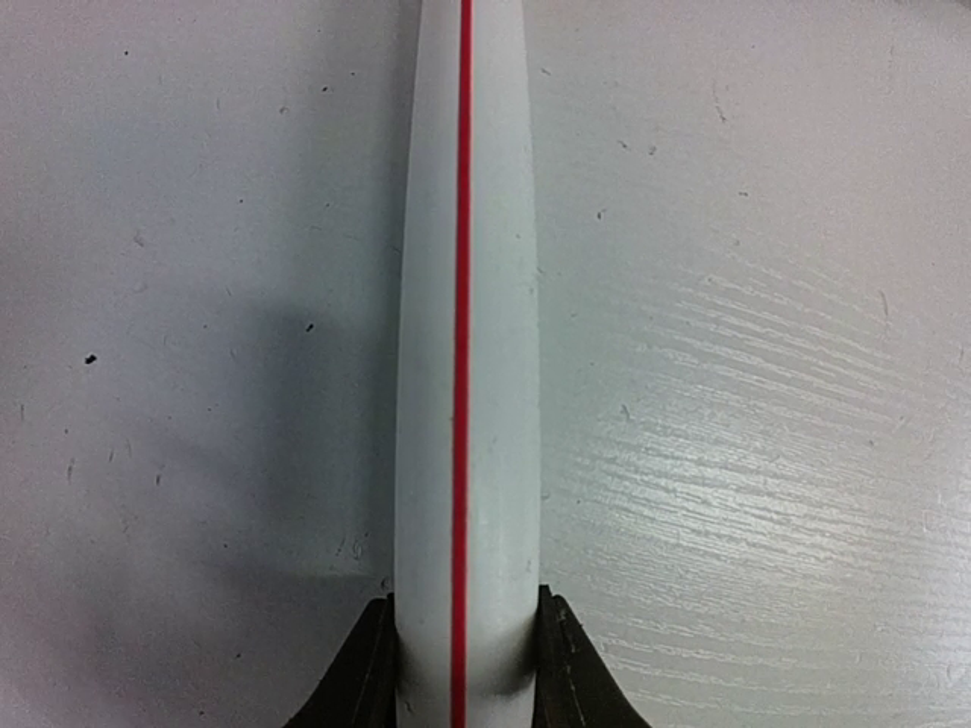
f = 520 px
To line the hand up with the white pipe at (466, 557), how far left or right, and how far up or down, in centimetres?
left 0.1 cm, up 1.6 cm
